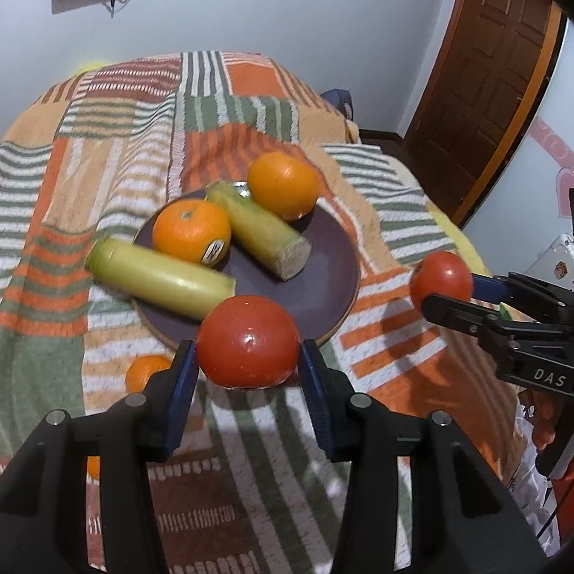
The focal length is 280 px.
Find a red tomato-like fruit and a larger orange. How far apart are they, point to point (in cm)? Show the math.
Red tomato-like fruit: pixel (247, 340), depth ≈ 10.5 cm
Larger orange: pixel (192, 229), depth ≈ 20.1 cm
Offset across the image ≈ 7.2 cm
Depth offset = 20.1 - 10.5 = 9.6 cm
Distance = √(offset across the image² + depth offset²) = √(7.2² + 9.6²) = 12.0 cm
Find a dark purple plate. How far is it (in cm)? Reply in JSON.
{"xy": [321, 295], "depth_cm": 21.7}
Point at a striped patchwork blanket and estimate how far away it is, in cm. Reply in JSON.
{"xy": [118, 151], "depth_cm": 33.1}
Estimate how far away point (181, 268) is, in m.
0.186
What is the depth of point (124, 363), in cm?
17.5
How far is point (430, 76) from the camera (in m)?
1.309
